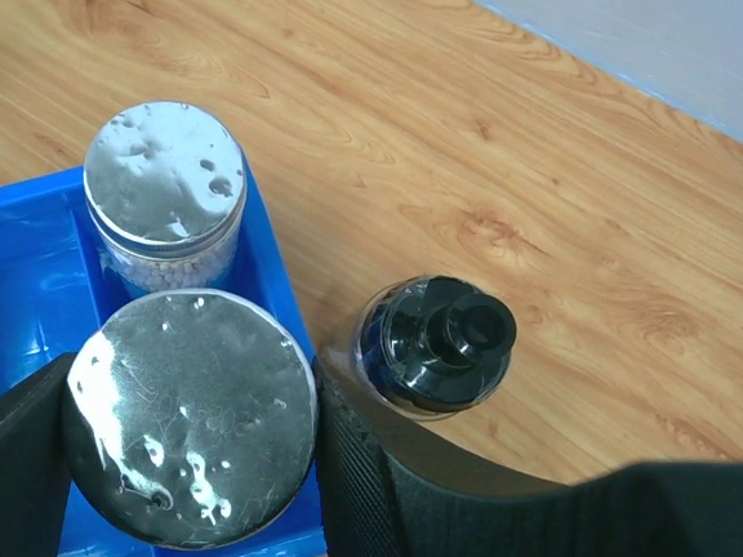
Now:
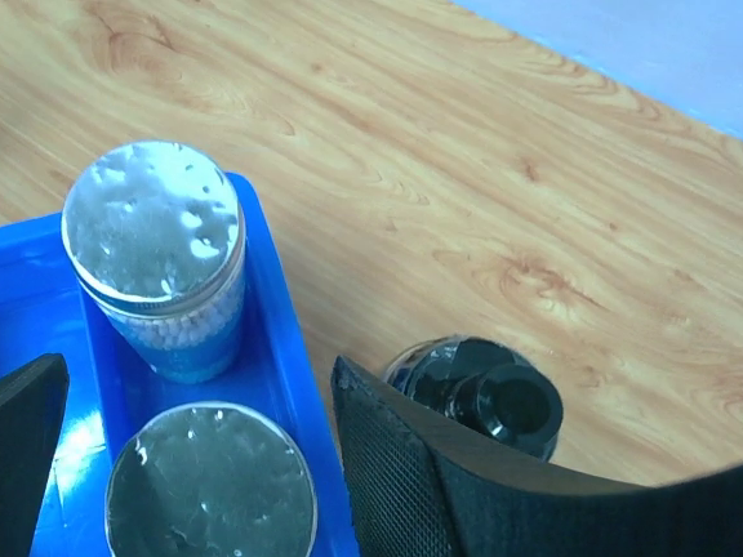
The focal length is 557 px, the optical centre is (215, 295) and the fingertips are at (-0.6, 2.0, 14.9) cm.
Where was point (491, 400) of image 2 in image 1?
[458, 324]
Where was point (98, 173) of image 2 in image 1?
[115, 130]
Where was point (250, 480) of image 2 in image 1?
[240, 378]
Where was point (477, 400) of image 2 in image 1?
[447, 324]
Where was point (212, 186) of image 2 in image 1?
[217, 142]
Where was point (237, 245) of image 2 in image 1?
[241, 196]
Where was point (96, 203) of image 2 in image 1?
[115, 156]
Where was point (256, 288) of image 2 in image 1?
[246, 238]
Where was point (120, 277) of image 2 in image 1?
[140, 223]
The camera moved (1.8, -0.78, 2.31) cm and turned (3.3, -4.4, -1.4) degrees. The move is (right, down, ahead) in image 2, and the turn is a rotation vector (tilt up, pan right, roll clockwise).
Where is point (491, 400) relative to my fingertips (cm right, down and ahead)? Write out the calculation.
Match in image 1: (458, 324)
Lens distortion: small
With the camera's turn undone = (458, 324) rotated by (-3.3, 4.4, 1.4) degrees = (511, 365)
Shift in y = 365 - 400 = -35 px
Pixels from centre = 365 - 295 = 70 px
Depth = (focal length × move down - pixels from centre × move ahead) / shift = (557 × (-0.78) - 70 × 2.31) / (-35) = (-434.46 - 161.7) / (-35) = -596.16 / (-35) = 17.0 cm
Right of the camera = (x - centre x) × depth / focal length = (491 - 215) × 17.0 / 557 = 8.4 cm
Down from the camera = (y - centre y) × depth / focal length = (400 - 295) × 17.0 / 557 = 3.2 cm
Offset = (right, down, depth) - fingertips = (8.4, 3.2, 17.0) - (-0.6, 2.0, 14.9) = (9.0, 1.2, 2.1) cm
Is that point where the fingertips would close? no
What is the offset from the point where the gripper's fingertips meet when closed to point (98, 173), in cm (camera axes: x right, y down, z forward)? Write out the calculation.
Match in image 1: (115, 130)
Lens distortion: small
With the camera's turn undone = (115, 130) rotated by (-3.3, 4.4, 1.4) degrees = (163, 164)
Shift in x = 163 - 98 = 65 px
Pixels from centre = 163 - 215 = -52 px
Depth = (focal length × move right - pixels from centre × move ahead) / shift = (557 × 1.8 - (-52) × 2.31) / 65 = (1002.6 - (-120.12)) / 65 = 1122.72 / 65 = 17.3 cm
Right of the camera = (x - centre x) × depth / focal length = (98 - 215) × 17.3 / 557 = -3.6 cm
Down from the camera = (y - centre y) × depth / focal length = (173 - 295) × 17.3 / 557 = -3.8 cm
Offset = (right, down, depth) - fingertips = (-3.6, -3.8, 17.3) - (-0.6, 2.0, 14.9) = (-3.0, -5.8, 2.4) cm
Is that point where the fingertips would close? no
